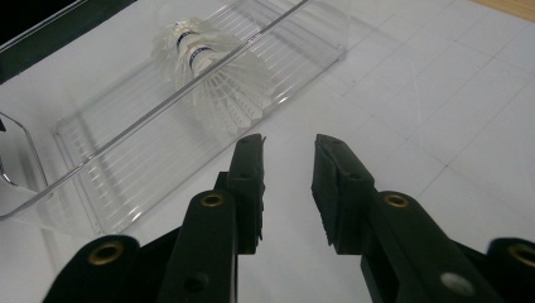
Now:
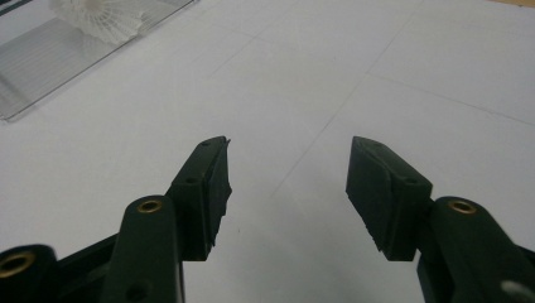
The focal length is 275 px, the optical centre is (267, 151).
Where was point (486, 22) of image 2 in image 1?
out of view
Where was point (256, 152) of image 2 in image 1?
out of view
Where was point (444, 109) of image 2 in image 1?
out of view
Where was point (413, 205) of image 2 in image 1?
on the gripper
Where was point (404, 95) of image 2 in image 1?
out of view
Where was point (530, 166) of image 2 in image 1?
out of view
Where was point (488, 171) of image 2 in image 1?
out of view
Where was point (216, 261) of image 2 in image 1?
out of view
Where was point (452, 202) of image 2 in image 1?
on the gripper
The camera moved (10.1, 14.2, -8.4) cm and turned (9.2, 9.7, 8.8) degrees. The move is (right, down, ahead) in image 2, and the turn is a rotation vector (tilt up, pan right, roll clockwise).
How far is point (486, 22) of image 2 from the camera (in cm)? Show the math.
Match in image 1: out of view, so can't triangulate
Depth ≈ 24.8 cm
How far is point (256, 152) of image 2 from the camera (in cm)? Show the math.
Match in image 1: out of view, so can't triangulate
Depth ≈ 19.3 cm
